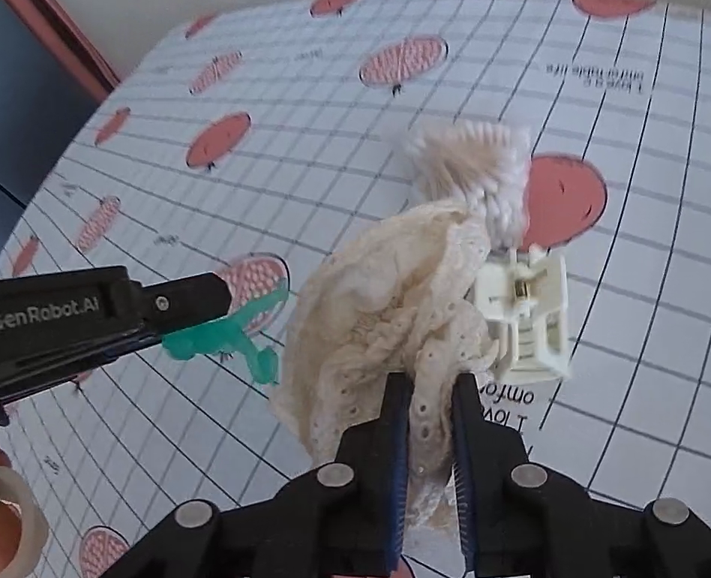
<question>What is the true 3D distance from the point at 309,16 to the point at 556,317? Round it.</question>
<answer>0.44 metres</answer>
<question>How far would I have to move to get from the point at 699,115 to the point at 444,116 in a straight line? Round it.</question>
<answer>0.16 metres</answer>
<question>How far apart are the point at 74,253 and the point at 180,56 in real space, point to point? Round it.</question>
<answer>0.32 metres</answer>
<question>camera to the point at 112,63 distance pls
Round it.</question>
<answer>1.24 metres</answer>
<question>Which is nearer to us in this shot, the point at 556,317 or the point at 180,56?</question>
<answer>The point at 556,317</answer>
